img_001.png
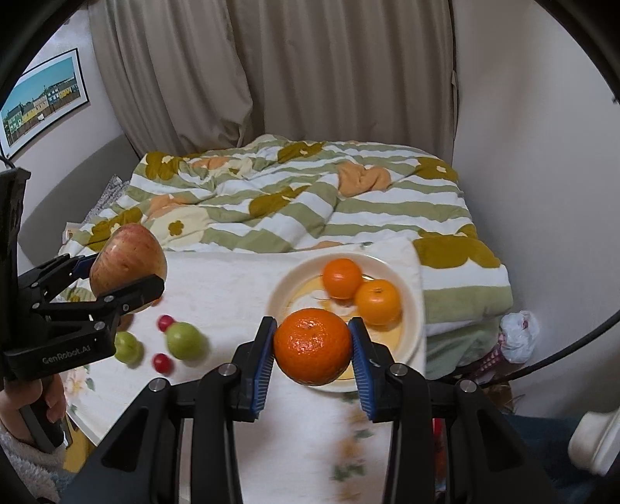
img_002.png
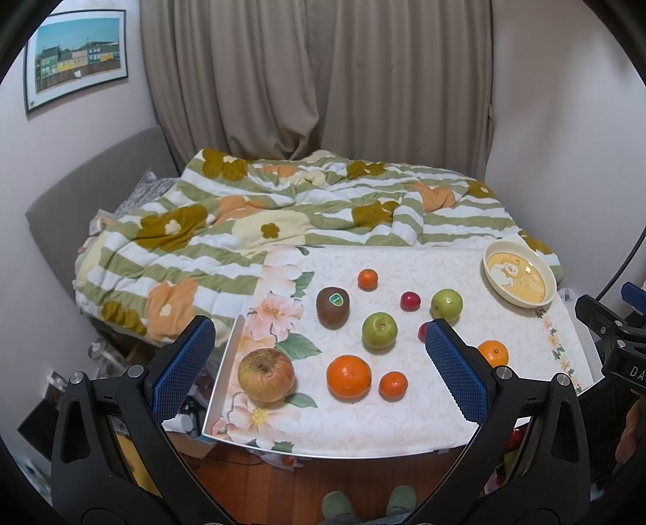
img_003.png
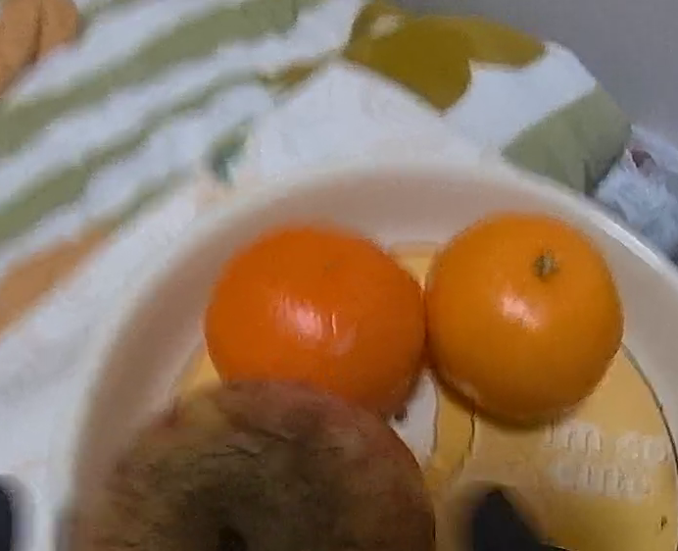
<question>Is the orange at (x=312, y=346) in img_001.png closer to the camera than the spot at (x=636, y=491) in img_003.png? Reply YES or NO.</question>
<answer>YES.</answer>
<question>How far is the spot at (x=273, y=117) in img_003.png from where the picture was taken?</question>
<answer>~251mm.</answer>
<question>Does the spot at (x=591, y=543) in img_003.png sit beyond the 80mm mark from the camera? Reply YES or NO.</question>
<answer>YES.</answer>
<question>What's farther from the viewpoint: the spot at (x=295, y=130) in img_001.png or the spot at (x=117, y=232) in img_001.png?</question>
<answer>The spot at (x=295, y=130) in img_001.png.</answer>
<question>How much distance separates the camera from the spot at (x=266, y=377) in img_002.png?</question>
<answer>~255mm.</answer>
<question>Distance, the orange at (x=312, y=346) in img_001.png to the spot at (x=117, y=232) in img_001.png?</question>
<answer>~158mm.</answer>
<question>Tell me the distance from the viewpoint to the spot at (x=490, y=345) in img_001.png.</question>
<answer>~490mm.</answer>
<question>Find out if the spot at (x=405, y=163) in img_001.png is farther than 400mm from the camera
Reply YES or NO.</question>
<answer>YES.</answer>
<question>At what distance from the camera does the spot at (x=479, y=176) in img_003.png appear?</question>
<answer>~196mm.</answer>
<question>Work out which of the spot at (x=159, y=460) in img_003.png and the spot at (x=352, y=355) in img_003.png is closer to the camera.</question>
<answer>The spot at (x=159, y=460) in img_003.png.</answer>
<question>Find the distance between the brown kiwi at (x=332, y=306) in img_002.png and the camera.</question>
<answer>~366mm.</answer>
